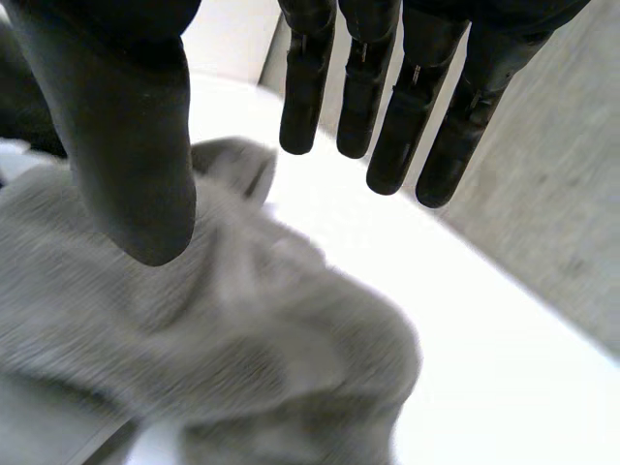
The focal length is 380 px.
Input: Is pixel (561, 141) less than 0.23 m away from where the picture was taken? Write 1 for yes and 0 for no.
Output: 0
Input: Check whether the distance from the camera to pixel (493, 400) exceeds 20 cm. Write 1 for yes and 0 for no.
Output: 1
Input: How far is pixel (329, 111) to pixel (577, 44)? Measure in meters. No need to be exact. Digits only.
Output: 0.45
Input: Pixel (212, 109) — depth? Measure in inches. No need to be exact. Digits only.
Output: 27
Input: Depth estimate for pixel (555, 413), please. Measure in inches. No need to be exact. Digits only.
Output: 16
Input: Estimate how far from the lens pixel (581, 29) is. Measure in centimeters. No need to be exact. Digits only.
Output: 51
